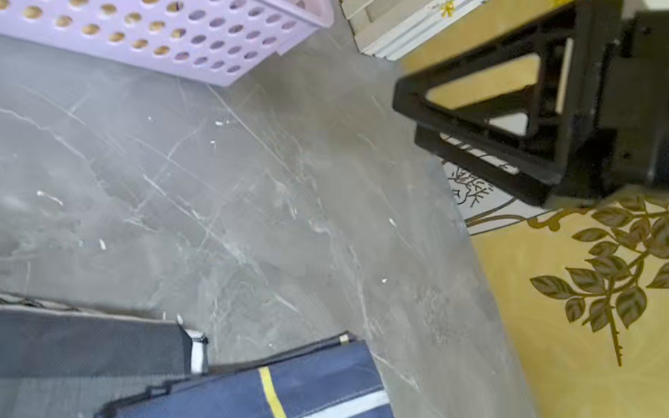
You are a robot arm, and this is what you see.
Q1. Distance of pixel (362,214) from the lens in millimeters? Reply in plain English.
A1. About 441mm.

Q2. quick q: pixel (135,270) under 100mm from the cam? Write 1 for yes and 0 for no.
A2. 0

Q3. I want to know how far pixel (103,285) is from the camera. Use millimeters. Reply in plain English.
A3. 210mm from the camera.

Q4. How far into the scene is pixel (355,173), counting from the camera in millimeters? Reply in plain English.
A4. The depth is 454mm.

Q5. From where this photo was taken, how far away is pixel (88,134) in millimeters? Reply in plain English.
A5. The camera is 231mm from pixel (88,134).

